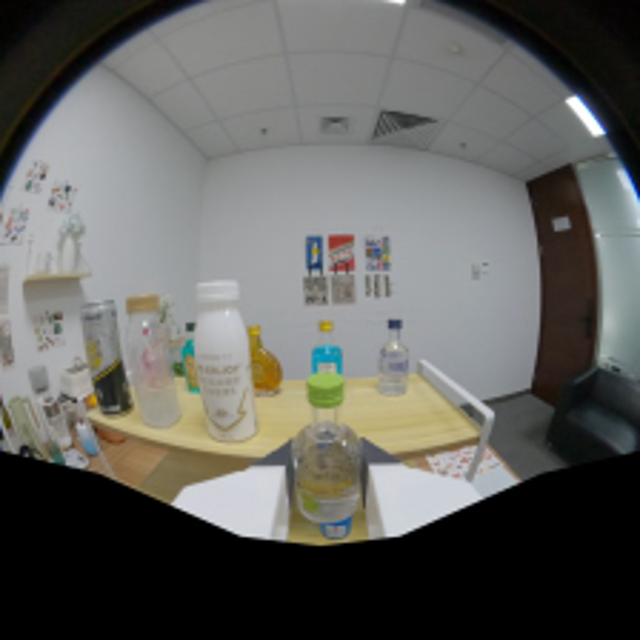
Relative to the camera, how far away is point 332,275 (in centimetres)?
198.3

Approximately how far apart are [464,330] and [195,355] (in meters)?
2.33

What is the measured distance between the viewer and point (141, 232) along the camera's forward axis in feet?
3.78

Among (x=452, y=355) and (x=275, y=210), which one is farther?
(x=452, y=355)

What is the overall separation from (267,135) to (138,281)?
5.051 ft

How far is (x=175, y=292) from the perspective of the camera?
1.61 meters

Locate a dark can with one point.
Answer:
(104, 358)

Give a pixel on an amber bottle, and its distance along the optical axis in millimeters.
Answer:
(264,361), 313 millimeters

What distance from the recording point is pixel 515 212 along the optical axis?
6.099ft

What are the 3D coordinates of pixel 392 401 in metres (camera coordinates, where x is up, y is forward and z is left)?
(-0.098, 0.286, -0.089)

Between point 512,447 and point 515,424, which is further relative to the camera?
point 515,424

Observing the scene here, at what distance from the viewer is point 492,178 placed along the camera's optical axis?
5.962 ft

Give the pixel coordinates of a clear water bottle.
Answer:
(395,358)

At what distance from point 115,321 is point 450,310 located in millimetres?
2270

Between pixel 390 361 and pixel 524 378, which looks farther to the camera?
pixel 524 378

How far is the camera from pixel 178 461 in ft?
1.21

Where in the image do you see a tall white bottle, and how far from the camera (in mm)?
(221, 358), 193 mm

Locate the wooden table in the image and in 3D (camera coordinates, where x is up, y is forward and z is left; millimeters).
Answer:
(415,421), at (-104, 233, -100)

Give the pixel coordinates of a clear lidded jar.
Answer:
(150, 364)

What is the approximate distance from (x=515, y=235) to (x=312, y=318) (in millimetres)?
2309

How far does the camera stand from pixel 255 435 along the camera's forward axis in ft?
0.72

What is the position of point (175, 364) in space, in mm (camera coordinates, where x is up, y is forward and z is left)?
(-259, 1324, 878)

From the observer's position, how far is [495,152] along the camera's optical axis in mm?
1454
